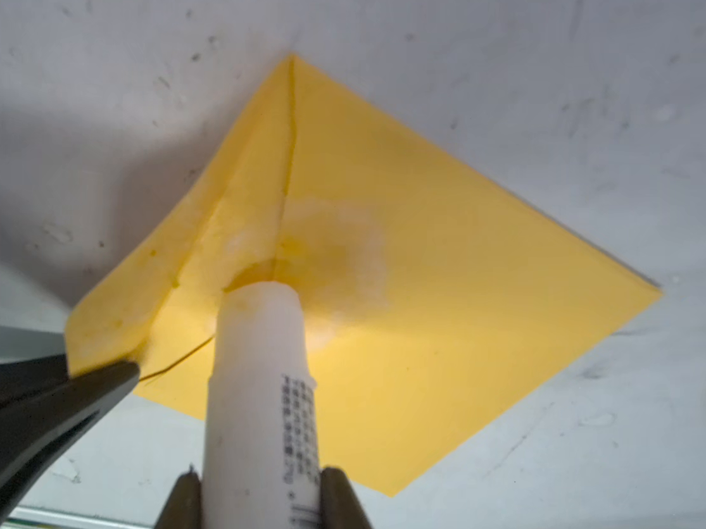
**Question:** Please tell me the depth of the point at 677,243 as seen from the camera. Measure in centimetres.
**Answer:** 12.1 cm

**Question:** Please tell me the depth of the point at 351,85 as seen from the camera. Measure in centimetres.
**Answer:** 8.8 cm

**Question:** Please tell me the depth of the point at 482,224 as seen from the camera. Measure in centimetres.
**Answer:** 11.0 cm

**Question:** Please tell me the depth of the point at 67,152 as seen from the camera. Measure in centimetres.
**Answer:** 8.5 cm

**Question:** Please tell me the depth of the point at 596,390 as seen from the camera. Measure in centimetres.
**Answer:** 15.0 cm

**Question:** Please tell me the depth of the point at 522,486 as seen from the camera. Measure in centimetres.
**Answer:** 17.9 cm

